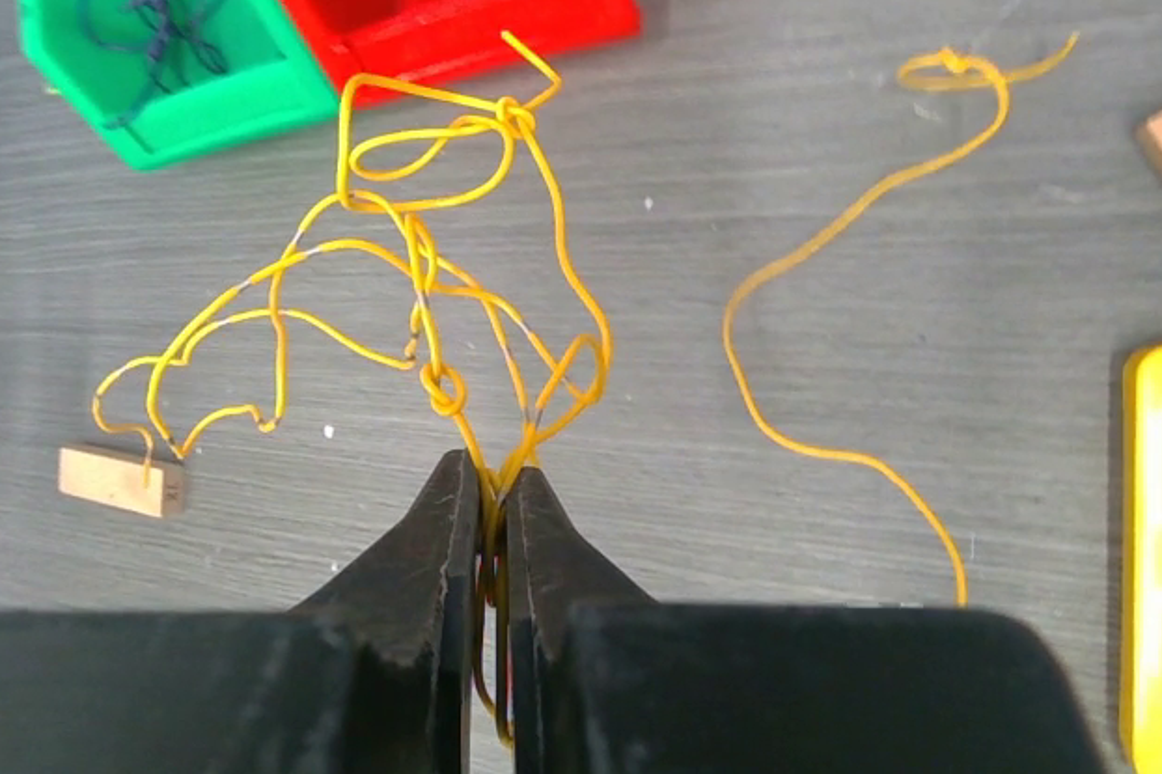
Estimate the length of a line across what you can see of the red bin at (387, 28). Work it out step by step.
Physical span ~ 12.2 cm
Edge pixels: (288, 10), (638, 10)
Span in the image = 638 - 288 = 350 px
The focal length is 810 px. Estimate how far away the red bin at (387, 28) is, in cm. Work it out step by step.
Depth = focal length * physical span / span in the image = 810 * 12.2 / 350 = 28.2 cm
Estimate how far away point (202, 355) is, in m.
0.40
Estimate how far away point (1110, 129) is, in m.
0.24
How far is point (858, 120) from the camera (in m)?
0.27
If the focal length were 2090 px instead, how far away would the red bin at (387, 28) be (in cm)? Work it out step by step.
Depth = focal length * physical span / span in the image = 2090 * 12.2 / 350 = 72.9 cm
